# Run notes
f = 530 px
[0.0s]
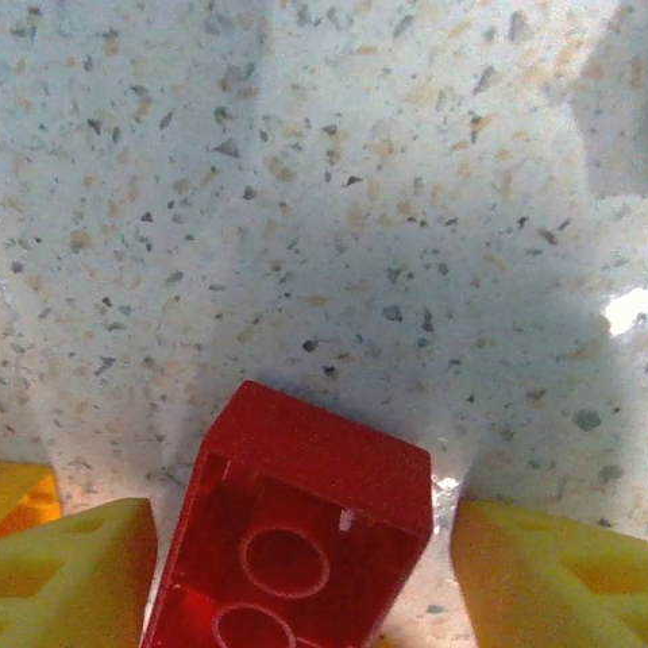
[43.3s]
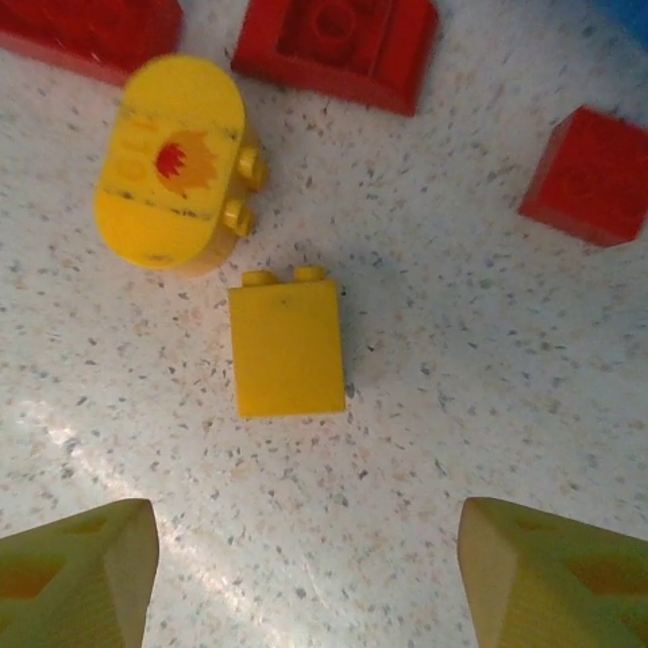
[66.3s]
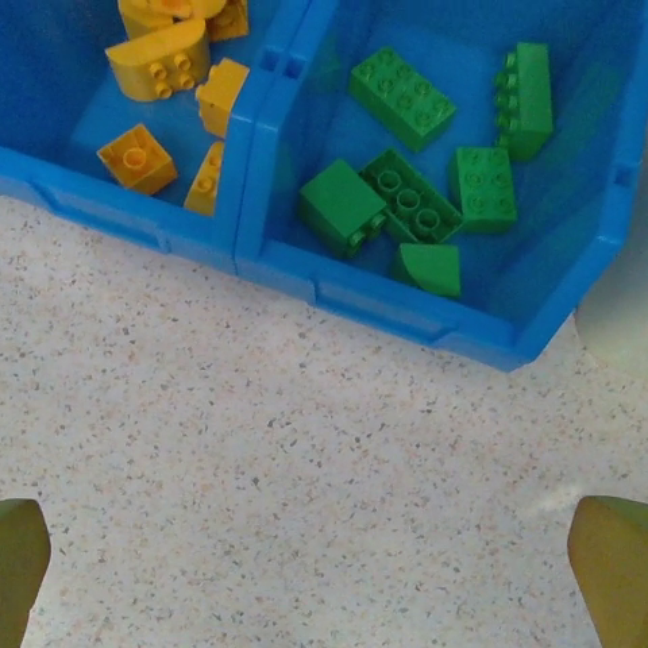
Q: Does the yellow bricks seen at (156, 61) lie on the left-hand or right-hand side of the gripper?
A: left
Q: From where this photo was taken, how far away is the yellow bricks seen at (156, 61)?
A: about 31.1 centimetres
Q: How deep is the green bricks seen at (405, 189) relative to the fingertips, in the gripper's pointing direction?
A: about 25.0 centimetres
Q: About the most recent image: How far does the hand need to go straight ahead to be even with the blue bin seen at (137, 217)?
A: about 18.9 centimetres
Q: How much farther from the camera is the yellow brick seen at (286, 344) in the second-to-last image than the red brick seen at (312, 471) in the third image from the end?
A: 7.8 centimetres
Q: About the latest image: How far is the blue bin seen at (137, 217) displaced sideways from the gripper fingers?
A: left by 8.2 centimetres
